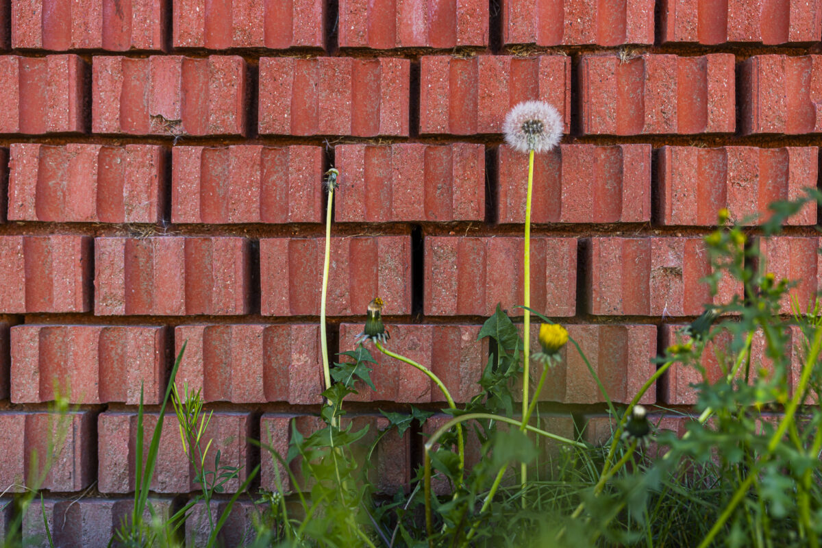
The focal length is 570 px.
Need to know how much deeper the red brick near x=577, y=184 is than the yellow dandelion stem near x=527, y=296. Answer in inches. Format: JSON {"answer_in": 2.4}
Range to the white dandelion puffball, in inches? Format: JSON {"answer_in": 16.5}
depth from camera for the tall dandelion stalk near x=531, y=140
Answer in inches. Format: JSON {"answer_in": 16.5}
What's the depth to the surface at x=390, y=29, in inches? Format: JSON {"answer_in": 18.4}
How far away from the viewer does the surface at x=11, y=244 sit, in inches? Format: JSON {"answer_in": 18.4}
